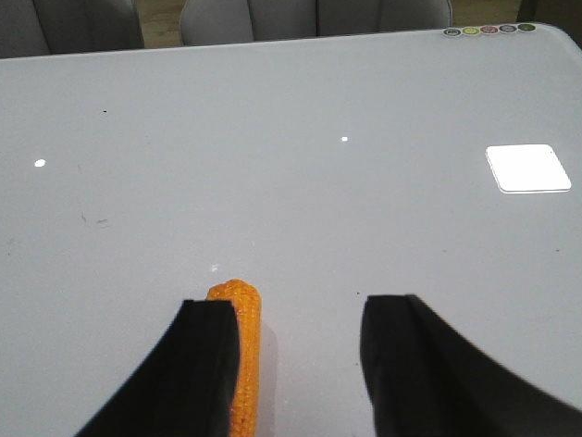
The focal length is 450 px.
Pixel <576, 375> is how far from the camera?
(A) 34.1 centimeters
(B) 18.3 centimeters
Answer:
A
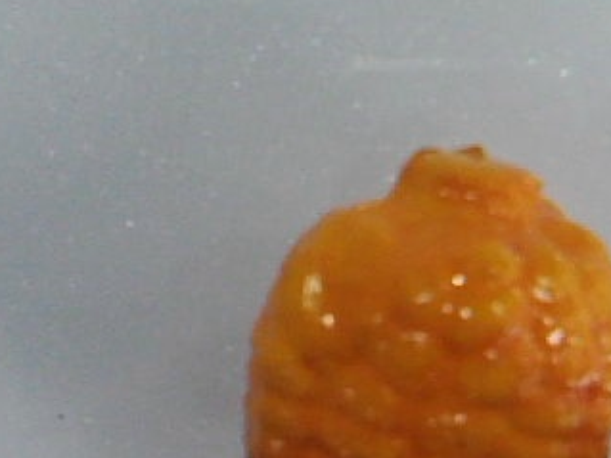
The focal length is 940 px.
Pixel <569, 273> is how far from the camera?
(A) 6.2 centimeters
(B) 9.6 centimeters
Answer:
B
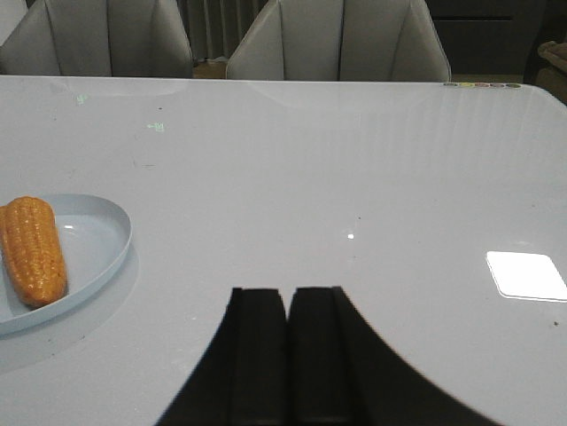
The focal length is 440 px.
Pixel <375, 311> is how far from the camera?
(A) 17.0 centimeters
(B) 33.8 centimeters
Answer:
B
